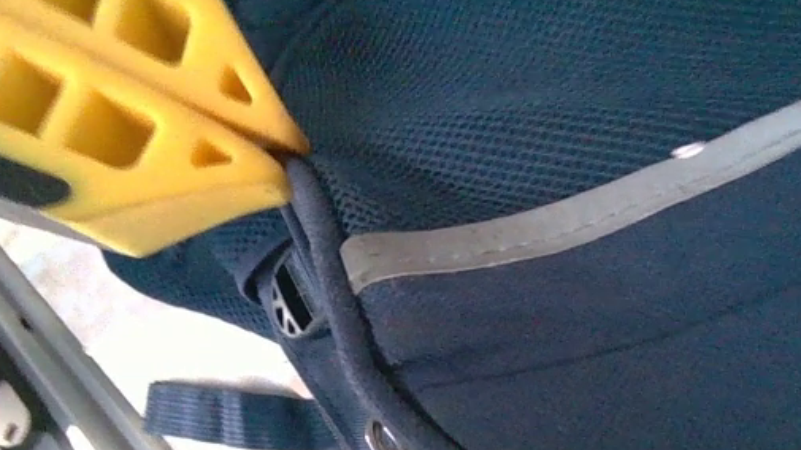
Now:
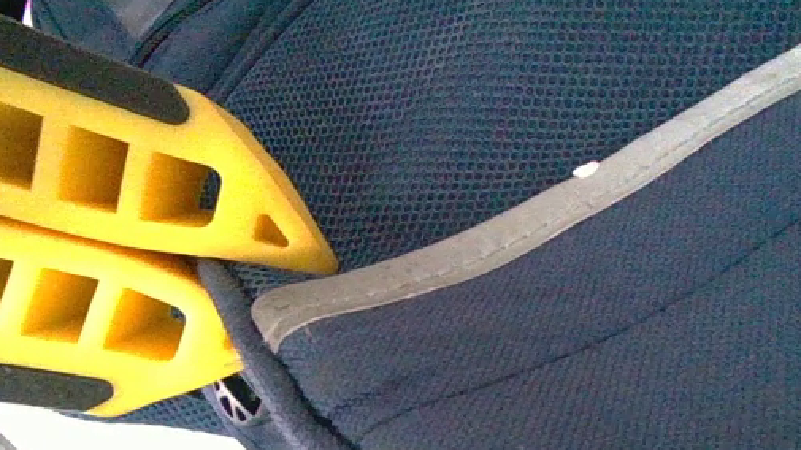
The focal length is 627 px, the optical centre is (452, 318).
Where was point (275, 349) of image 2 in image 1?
moved
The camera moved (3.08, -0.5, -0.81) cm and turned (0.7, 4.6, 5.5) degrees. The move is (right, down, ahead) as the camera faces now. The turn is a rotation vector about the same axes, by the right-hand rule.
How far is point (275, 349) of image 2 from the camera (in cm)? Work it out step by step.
Same point in image 1: it moved, so can't triangulate
Depth by eye ≈ 9.1 cm
